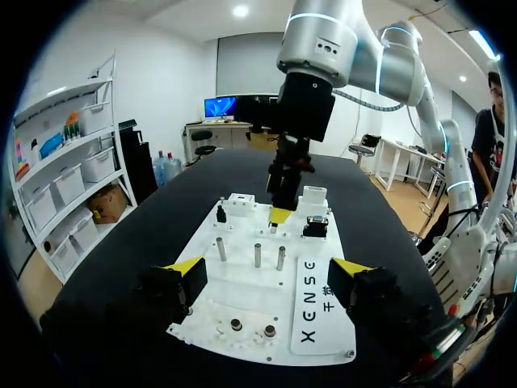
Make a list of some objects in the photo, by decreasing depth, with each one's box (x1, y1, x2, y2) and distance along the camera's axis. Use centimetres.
1. white desk: [183, 121, 251, 162], 283.6 cm
2. computer monitor: [204, 96, 237, 118], 259.7 cm
3. black stool: [186, 130, 216, 167], 212.8 cm
4. black stool: [348, 134, 380, 167], 198.0 cm
5. white desk: [375, 138, 444, 198], 179.7 cm
6. metal cylindrical peg: [216, 237, 227, 262], 21.0 cm
7. metal cylindrical peg: [277, 246, 285, 271], 20.2 cm
8. white assembly board: [167, 194, 356, 366], 17.8 cm

